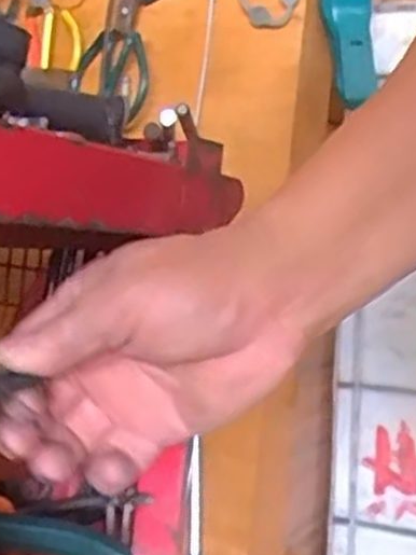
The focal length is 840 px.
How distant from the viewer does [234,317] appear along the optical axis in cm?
33.0

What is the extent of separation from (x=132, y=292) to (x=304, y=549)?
825mm

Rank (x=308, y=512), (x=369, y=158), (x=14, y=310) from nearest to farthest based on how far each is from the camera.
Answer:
(x=369, y=158) → (x=14, y=310) → (x=308, y=512)

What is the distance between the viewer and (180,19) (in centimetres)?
92.0

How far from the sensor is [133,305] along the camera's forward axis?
325 millimetres

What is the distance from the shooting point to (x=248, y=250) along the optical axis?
346 mm

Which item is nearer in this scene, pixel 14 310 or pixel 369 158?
pixel 369 158

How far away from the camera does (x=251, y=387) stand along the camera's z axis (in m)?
0.349

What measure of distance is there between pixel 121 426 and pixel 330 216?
0.127 metres

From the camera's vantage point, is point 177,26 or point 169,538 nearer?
point 169,538

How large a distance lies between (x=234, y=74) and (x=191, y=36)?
87mm

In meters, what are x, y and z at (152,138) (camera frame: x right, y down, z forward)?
(-0.034, -0.084, 0.509)

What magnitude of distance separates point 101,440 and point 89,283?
0.237 ft

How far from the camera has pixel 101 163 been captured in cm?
40.0

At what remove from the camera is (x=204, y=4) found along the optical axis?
914mm

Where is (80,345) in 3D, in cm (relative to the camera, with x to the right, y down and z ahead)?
(-4.9, 2.6, 33.2)

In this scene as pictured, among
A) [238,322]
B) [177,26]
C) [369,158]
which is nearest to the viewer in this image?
[238,322]

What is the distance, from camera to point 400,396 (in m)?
0.967

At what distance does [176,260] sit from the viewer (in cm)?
33.5

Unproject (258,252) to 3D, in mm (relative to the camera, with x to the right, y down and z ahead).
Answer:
(21, -10, 346)

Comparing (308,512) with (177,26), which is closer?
(177,26)

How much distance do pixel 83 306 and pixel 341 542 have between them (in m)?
0.761

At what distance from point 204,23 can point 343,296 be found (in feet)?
2.072
